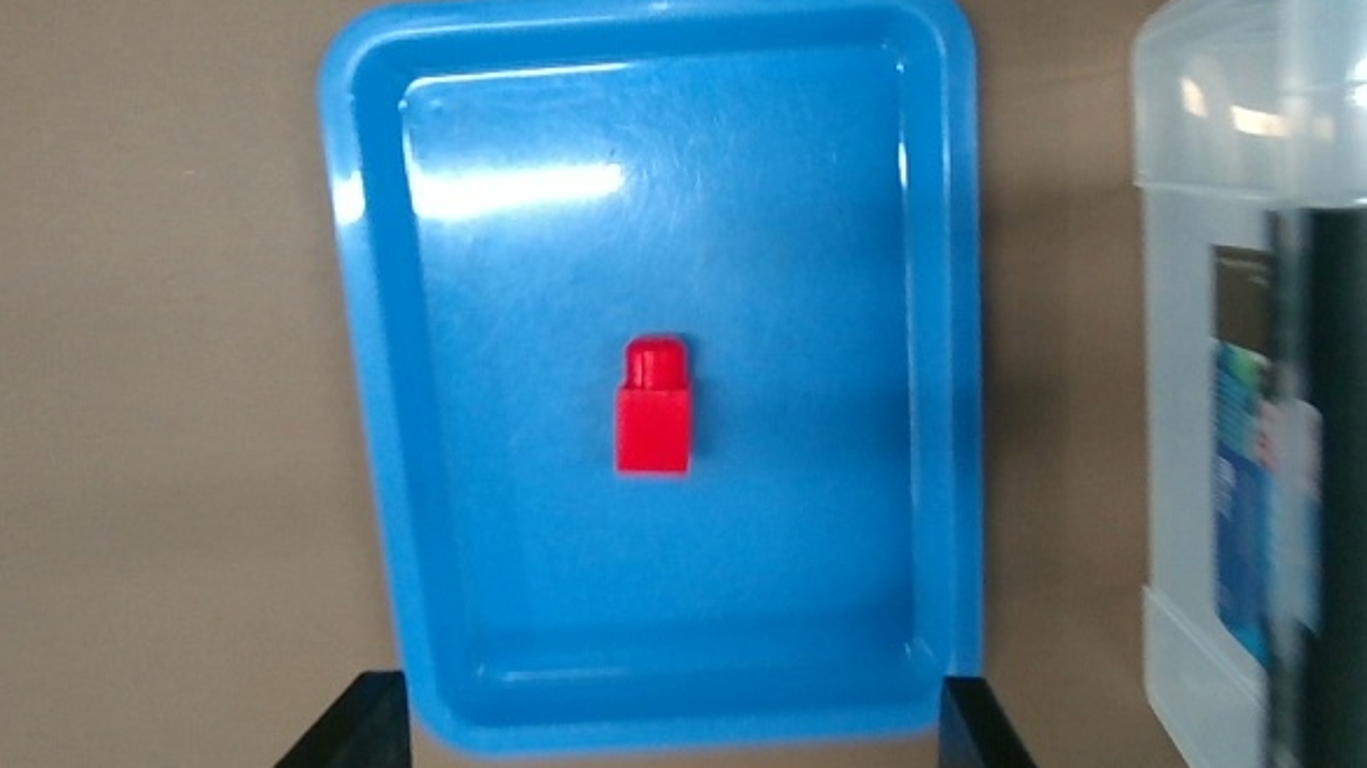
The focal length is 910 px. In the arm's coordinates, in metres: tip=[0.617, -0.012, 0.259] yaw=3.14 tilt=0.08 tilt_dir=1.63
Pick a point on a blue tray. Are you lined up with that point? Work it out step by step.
Blue tray: pixel (726, 167)
Where the gripper would land: (705, 431)
Error right in the image ≈ 0.012 m
Error up in the image ≈ 0.118 m
Image right, in the arm's axes = (cos(yaw), sin(yaw)) = (cos(3.14), sin(3.14)) = (-1.000, 0.002)
Image up, in the arm's axes = (-sin(yaw), cos(yaw)) = (-0.002, -1.000)
Move = error right × image right + error up × image up = 0.012 × (-1.000, 0.002) + 0.118 × (-0.002, -1.000) = (-0.012, -0.118) m
Goal = tip + move = (0.617, -0.012) + (-0.012, -0.118) = (0.605, -0.130) m
Length of the move = √((-0.012)² + (-0.118)²) = 0.119 m
Lined up (within 0.02 m)? 0.119 ≥ 0.02, so no
